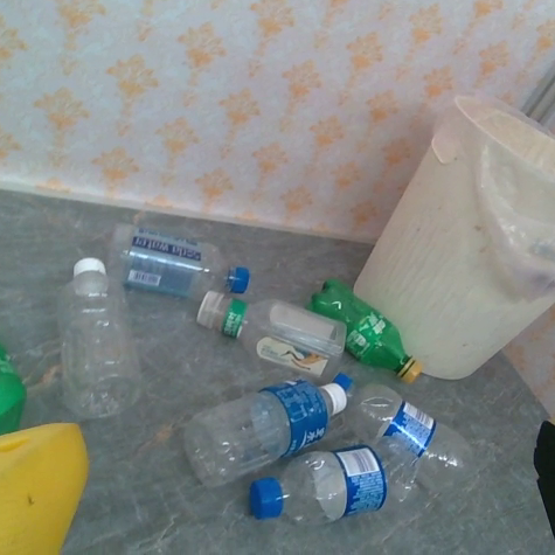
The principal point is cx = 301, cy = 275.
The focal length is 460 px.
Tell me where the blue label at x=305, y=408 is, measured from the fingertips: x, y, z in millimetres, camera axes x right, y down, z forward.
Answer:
(2, 85, 320)
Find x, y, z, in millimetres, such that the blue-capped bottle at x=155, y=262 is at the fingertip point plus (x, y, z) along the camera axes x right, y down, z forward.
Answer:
(-159, -49, 403)
